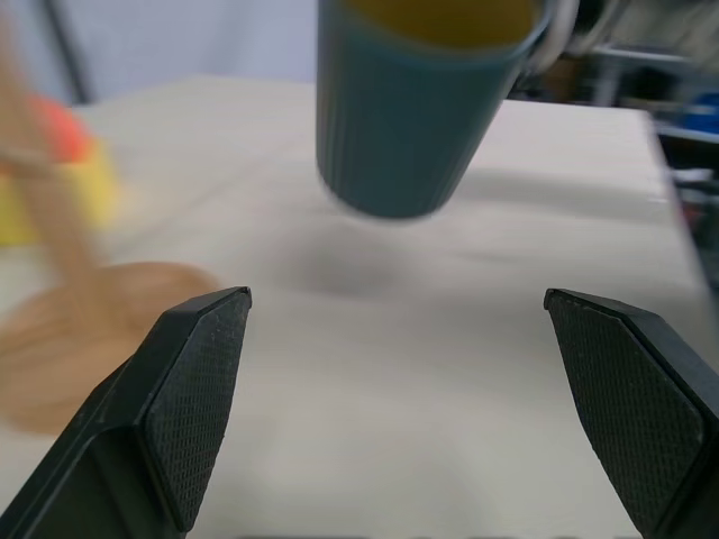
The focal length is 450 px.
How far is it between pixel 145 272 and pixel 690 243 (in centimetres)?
39.5

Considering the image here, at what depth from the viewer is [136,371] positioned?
2.50 inches

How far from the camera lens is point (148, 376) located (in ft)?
0.20

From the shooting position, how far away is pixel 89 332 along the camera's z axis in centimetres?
23.0

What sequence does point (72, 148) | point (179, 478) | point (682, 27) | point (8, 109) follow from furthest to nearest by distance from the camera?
point (72, 148) → point (682, 27) → point (8, 109) → point (179, 478)

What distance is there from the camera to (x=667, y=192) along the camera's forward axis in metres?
0.41

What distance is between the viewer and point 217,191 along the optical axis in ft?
1.35

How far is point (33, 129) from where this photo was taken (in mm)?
176

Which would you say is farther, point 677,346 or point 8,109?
point 8,109

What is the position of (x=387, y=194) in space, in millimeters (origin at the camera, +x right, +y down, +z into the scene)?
(13, -36, 210)

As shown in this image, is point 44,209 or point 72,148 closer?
point 44,209

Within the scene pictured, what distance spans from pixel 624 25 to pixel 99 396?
0.32 m

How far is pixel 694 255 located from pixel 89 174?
0.49m

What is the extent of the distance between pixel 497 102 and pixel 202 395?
156mm

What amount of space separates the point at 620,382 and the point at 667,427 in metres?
0.01

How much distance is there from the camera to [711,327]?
9.86 inches

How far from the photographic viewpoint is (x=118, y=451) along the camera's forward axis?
0.06 meters

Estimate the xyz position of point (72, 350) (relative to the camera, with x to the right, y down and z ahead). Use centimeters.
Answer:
(-14.9, 4.2, 22.7)

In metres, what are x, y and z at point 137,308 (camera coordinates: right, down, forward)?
(-0.128, 0.021, 0.253)

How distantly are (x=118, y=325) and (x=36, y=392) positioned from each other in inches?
1.92

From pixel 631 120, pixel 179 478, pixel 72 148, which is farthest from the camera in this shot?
pixel 631 120

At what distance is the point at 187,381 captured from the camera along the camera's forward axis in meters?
0.07

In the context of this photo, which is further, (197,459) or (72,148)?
(72,148)
